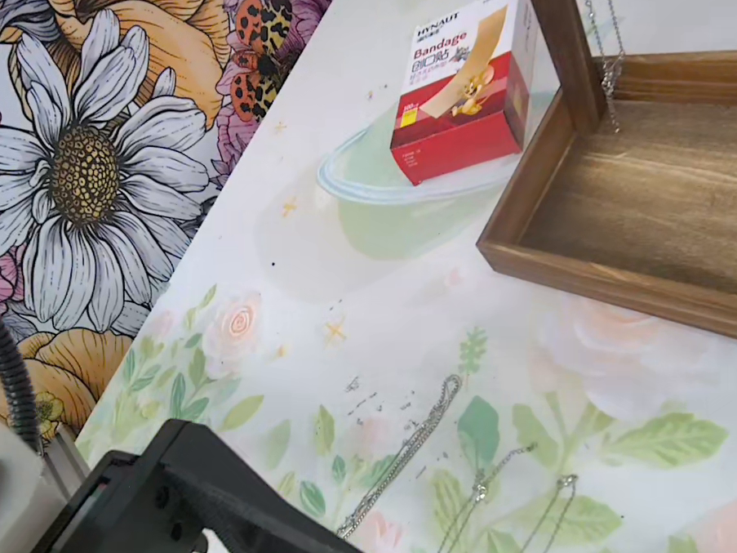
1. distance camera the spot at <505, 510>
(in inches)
about 13.2 in
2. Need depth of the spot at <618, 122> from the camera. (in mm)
about 429 mm
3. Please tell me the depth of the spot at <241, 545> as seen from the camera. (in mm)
about 205 mm
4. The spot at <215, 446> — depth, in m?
about 0.195 m
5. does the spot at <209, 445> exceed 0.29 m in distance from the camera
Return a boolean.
false
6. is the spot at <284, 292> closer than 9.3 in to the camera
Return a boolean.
false
